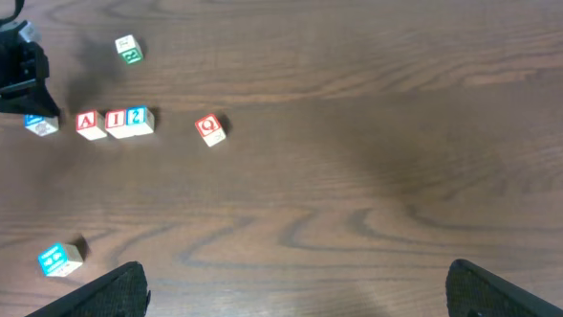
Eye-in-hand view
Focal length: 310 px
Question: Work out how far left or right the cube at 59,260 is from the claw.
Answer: 29.4 cm to the left

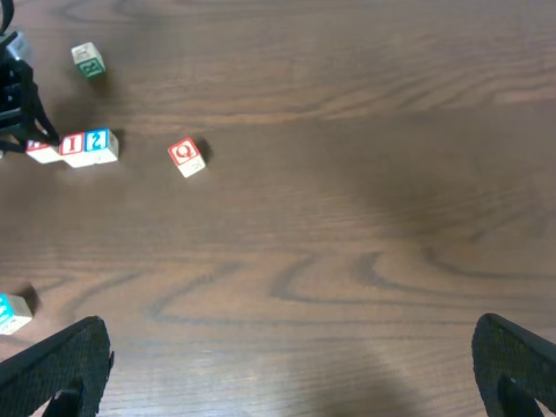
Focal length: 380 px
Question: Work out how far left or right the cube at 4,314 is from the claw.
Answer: 29.4 cm to the left

